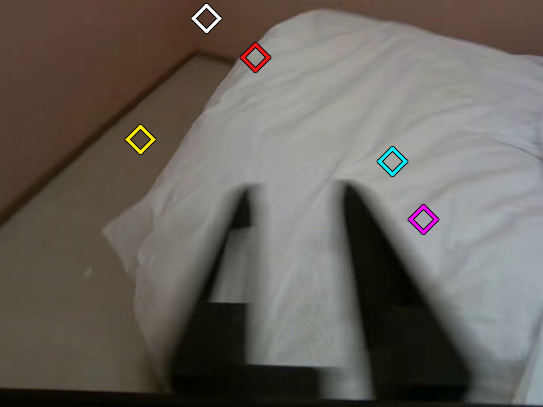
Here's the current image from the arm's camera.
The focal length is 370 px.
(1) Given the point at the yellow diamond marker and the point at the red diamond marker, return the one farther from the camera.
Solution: the point at the yellow diamond marker
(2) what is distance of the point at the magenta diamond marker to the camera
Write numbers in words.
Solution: fifty-four centimetres
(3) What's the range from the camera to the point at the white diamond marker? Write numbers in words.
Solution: two hundred forty-seven centimetres
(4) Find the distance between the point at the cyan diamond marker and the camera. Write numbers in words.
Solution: sixty-two centimetres
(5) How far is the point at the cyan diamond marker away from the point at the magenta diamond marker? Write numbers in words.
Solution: twelve centimetres
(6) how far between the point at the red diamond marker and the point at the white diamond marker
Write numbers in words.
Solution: one hundred ninety-one centimetres
